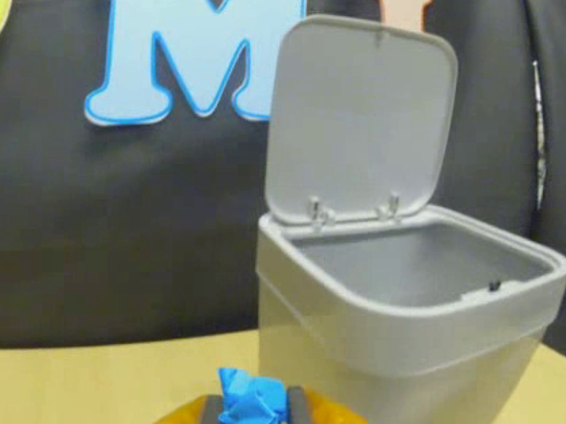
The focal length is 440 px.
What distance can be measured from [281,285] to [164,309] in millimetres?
383

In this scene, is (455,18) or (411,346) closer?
(411,346)

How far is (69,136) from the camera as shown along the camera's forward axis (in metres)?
0.52

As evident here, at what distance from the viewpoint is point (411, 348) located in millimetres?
229

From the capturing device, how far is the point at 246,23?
582 mm

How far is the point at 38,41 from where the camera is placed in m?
0.47

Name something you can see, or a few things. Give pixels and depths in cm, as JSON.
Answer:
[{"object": "open bin", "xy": [406, 324], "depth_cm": 22.4}]

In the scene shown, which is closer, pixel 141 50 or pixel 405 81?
pixel 405 81

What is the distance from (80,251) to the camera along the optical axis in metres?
0.56

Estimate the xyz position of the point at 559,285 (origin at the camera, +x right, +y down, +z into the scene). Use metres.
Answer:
(0.214, 0.063, 0.282)

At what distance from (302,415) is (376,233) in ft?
1.04

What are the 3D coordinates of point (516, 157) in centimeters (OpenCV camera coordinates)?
(56.9, -14.6, 94.1)

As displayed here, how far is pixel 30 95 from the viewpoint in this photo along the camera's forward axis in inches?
18.92

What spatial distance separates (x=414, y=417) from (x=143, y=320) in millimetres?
485

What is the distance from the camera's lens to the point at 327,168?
0.39 metres

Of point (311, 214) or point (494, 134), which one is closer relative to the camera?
point (311, 214)

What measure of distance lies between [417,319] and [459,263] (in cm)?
22.1

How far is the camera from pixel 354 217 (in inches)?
16.39
